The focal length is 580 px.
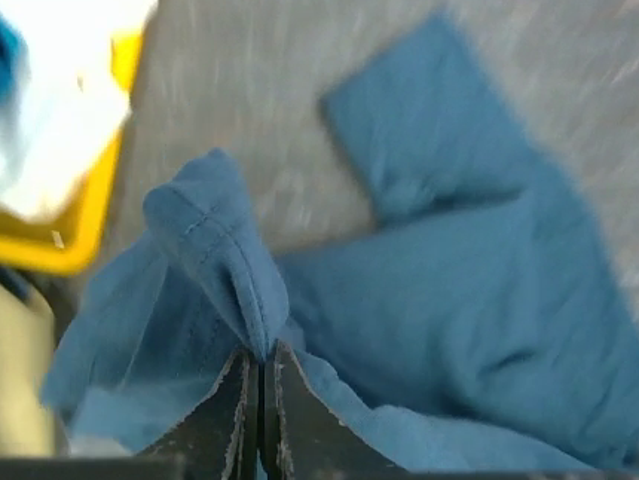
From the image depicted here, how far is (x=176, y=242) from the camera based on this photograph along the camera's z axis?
14.8 cm

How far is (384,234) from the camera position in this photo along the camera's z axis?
0.393 m

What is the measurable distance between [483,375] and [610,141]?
9.45 inches

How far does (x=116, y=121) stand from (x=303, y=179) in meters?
0.141

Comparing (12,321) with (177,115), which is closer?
(12,321)

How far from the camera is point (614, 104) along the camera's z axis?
0.501 meters

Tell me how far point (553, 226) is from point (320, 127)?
0.599 ft

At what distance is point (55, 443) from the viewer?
0.294 metres

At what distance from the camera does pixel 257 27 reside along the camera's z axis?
0.404 metres

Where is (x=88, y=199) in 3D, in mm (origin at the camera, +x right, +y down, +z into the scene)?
(-122, -21, 300)

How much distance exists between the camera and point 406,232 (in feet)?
1.290

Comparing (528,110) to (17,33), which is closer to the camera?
(17,33)

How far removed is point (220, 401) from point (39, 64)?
0.268 m

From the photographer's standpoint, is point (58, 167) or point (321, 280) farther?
point (321, 280)

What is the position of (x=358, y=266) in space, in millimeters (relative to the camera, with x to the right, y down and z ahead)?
(25, 18, 379)

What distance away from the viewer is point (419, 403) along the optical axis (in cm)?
36.6

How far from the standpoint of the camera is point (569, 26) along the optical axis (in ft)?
1.612

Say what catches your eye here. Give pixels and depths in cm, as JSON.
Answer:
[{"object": "shirt", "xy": [217, 241], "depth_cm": 14.2}]
